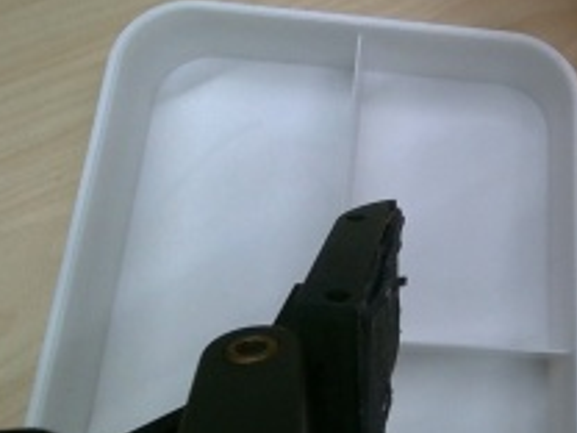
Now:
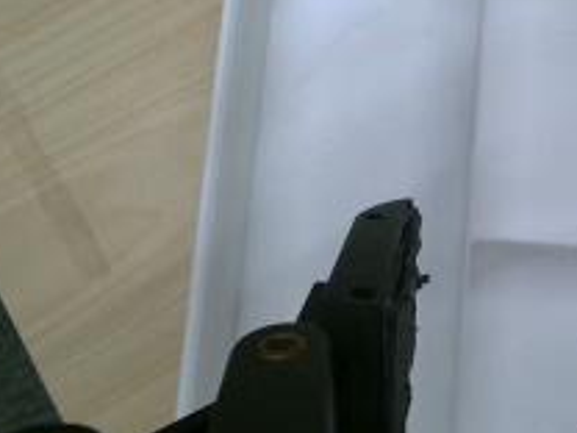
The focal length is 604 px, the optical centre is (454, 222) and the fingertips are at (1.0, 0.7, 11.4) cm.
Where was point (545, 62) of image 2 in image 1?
[412, 174]
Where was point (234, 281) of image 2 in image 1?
[87, 389]
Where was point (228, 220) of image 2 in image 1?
[85, 324]
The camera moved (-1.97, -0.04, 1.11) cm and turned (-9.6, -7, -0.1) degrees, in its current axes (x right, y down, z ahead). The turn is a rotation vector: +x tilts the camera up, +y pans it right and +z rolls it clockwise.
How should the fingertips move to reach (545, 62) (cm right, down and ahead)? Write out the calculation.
In image 1: (412, 174)
Lens distortion: small
Corrected for the turn = (412, 174) rotated by (9.6, 7, 0.1) degrees = (486, 70)
Disparity in x = 486 - 545 = -59 px
Pixels from centre = 486 - 454 = 32 px
Depth = (focal length * move right - pixels from centre * move ahead) / disparity = (604 * (-1.97) - 32 * 1.11) / (-59) = (-1189.88 - 35.52) / (-59) = -1225.4 / (-59) = 20.8 cm
Right of the camera = (x - centre x) * depth / focal length = (545 - 454) * 20.8 / 604 = 3.1 cm
Down from the camera = (y - centre y) * depth / focal length = (62 - 222) * 20.8 / 604 = -5.5 cm
From the fingertips = (right, down, depth) - fingertips = (3.1, -5.5, 20.8) - (1.0, 0.7, 11.4) = (2.1, -6.2, 9.4) cm
Is that point where the fingertips would close? no
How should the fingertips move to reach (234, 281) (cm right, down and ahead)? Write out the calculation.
In image 1: (87, 389)
Lens distortion: small
Corrected for the turn = (87, 389) rotated by (9.6, 7, 0.1) degrees = (190, 277)
Disparity in x = 190 - 234 = -44 px
Pixels from centre = 190 - 454 = -264 px
Depth = (focal length * move right - pixels from centre * move ahead) / disparity = (604 * (-1.97) - (-264) * 1.11) / (-44) = (-1189.88 - (-293.04)) / (-44) = -896.84 / (-44) = 20.4 cm
Right of the camera = (x - centre x) * depth / focal length = (234 - 454) * 20.4 / 604 = -7.4 cm
Down from the camera = (y - centre y) * depth / focal length = (281 - 222) * 20.4 / 604 = 2.0 cm
From the fingertips = (right, down, depth) - fingertips = (-7.4, 2.0, 20.4) - (1.0, 0.7, 11.4) = (-8.4, 1.3, 9.0) cm
Is that point where the fingertips would close? no
